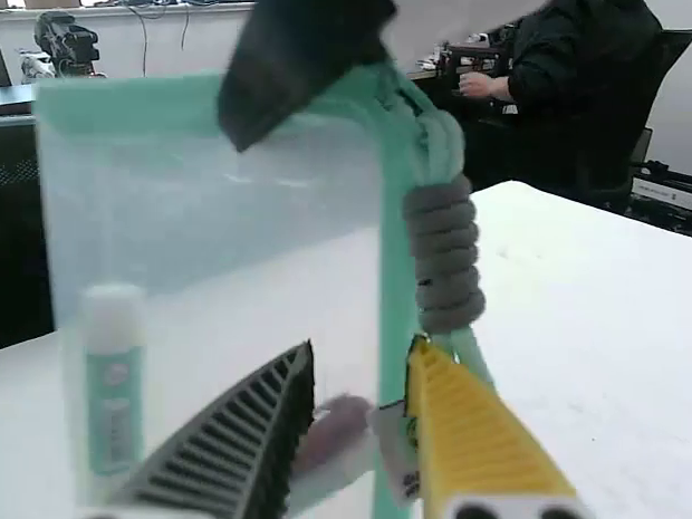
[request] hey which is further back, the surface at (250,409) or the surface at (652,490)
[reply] surface at (652,490)
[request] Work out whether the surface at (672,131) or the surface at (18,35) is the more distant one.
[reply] surface at (672,131)
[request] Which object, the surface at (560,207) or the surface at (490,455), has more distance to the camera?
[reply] surface at (560,207)
